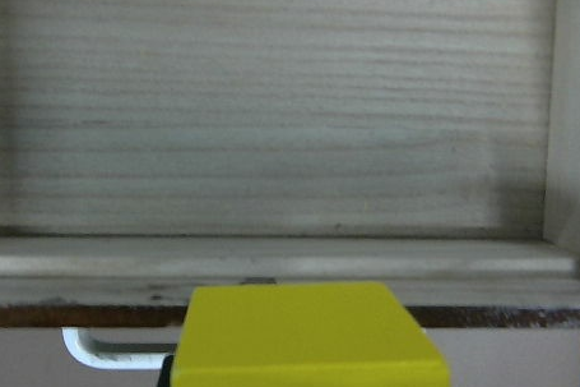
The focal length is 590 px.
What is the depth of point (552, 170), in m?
0.292
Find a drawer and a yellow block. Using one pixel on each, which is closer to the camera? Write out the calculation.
Drawer: pixel (105, 128), depth ~ 28.9 cm
Yellow block: pixel (300, 379), depth ~ 10.7 cm
Compare the depths: 10.7 < 28.9
Answer: yellow block
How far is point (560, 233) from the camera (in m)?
0.287
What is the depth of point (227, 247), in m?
0.284
